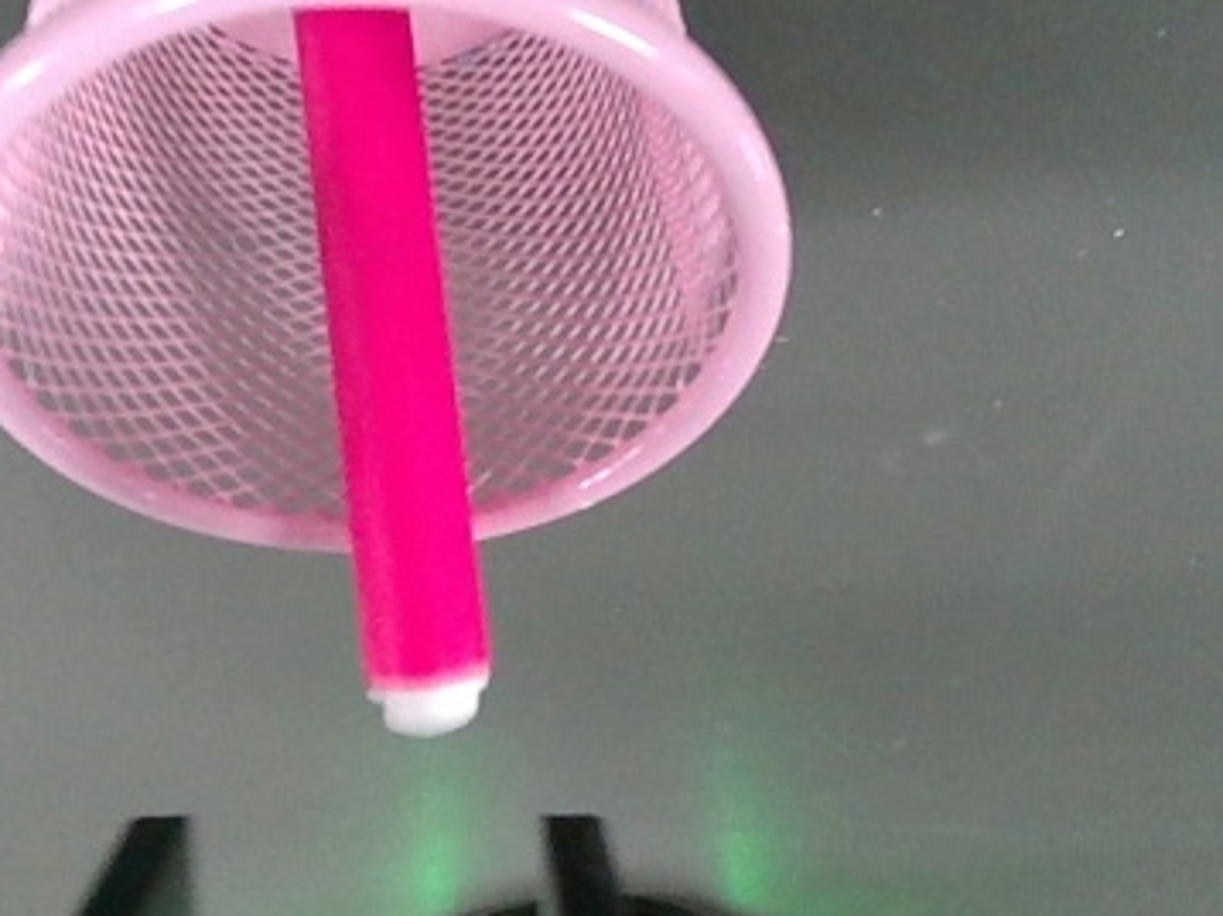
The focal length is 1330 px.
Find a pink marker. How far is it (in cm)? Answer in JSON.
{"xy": [387, 401], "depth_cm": 15.1}
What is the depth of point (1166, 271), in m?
0.280
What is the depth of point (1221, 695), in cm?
45.2
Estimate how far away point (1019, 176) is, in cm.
25.7
